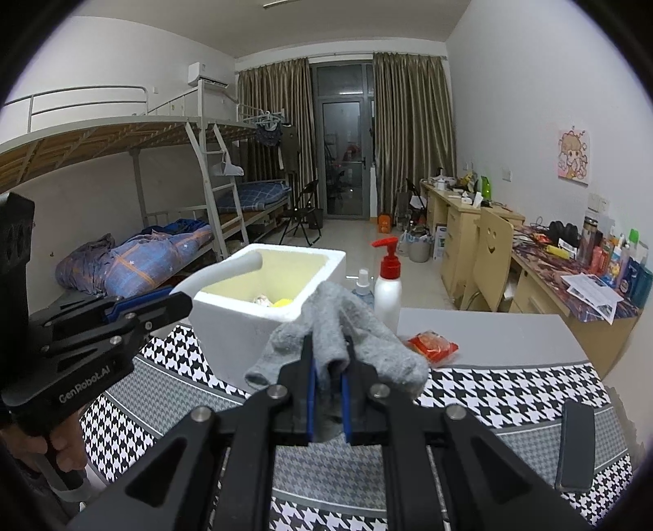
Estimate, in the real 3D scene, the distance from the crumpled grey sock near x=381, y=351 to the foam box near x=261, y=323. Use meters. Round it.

0.16 m.

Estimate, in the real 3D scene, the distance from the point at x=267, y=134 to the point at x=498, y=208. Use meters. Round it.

2.48 m.

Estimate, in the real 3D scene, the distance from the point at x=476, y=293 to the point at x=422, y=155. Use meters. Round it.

2.62 m.

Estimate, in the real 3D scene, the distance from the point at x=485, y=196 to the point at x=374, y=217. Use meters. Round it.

1.93 m.

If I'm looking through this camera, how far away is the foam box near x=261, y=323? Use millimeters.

235 mm.

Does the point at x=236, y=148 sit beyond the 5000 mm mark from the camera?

No.

